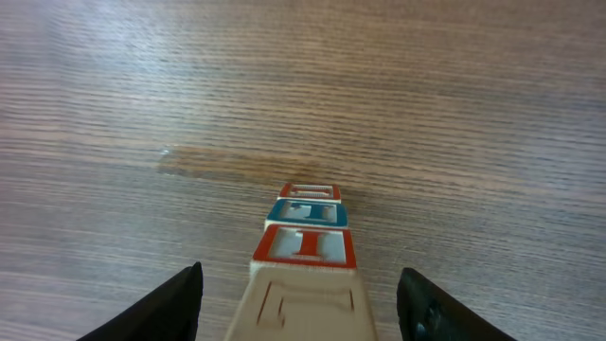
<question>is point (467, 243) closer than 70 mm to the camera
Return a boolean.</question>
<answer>false</answer>
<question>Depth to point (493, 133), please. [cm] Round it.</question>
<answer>16 cm</answer>
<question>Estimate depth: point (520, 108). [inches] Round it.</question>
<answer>6 in</answer>
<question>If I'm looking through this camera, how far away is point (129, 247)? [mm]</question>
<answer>188 mm</answer>
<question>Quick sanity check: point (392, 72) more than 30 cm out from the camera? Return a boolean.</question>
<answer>false</answer>
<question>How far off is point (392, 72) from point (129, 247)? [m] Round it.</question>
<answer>0.18 m</answer>
